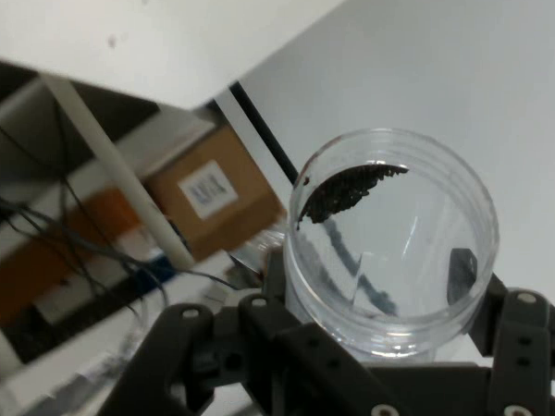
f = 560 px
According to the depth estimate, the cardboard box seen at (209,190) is 1.19 m from the camera.
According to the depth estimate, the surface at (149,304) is 0.78 m from the camera.
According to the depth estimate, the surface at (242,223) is 1.18 m from the camera.
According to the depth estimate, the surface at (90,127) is 1.06 m from the camera.
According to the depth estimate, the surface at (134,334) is 0.73 m from the camera.
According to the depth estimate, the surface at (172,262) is 1.01 m from the camera.
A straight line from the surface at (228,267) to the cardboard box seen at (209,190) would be 0.24 m long.
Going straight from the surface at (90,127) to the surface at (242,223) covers 0.36 m.
